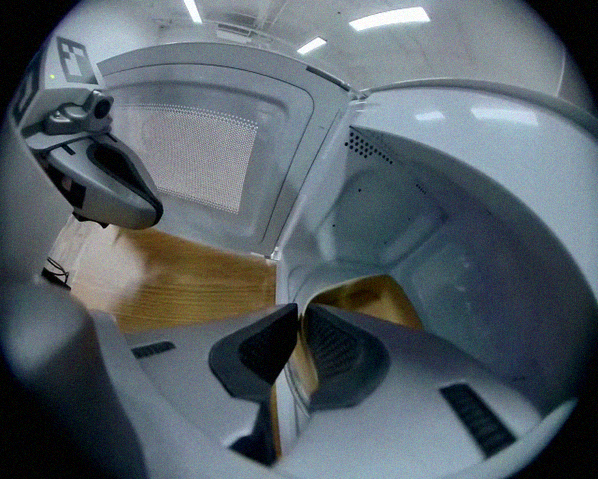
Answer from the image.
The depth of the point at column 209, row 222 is 17 cm.
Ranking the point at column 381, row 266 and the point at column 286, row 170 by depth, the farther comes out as the point at column 381, row 266.
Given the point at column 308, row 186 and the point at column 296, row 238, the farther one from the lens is the point at column 296, row 238.
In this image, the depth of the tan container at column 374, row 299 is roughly 15 cm.
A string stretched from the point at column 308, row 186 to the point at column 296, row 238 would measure 7 cm.
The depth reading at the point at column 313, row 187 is 14 cm.
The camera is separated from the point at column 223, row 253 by 20 cm.
